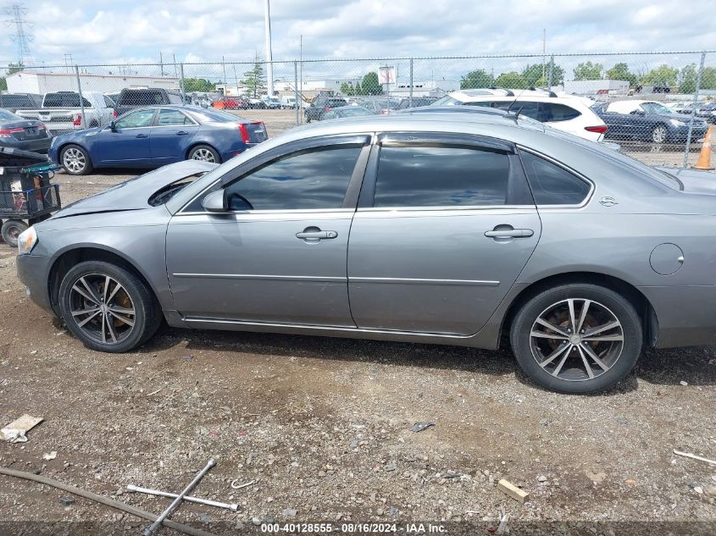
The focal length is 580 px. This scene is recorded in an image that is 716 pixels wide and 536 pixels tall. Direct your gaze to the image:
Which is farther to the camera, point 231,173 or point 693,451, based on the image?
point 231,173

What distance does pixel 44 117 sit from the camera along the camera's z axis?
20.5 meters

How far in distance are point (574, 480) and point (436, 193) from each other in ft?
5.87

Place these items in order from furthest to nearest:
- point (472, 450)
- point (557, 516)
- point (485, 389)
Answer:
point (485, 389) → point (472, 450) → point (557, 516)

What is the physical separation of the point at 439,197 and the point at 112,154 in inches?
421

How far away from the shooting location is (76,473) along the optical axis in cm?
305

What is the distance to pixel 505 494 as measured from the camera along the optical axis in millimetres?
2820

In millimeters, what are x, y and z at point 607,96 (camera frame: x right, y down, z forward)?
(12189, -8375, 28562)

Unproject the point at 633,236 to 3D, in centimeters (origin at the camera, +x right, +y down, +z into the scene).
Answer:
(158, -18, 335)

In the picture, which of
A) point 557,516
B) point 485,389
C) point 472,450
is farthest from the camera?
point 485,389

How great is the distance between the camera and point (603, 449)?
10.3 ft

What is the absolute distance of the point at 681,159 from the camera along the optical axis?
16.1 meters

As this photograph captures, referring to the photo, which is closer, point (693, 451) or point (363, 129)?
point (693, 451)

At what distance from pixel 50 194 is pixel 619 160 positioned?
690cm

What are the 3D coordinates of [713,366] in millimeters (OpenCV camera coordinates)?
(2446, 675, 4012)

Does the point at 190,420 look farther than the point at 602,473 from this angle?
Yes

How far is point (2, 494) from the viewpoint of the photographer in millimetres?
2906

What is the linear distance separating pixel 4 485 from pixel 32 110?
868 inches

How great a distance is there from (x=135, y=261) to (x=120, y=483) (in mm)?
1594

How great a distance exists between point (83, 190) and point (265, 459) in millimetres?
9573

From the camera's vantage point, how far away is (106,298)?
13.8 feet

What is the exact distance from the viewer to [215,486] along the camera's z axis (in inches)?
115

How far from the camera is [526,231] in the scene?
345cm
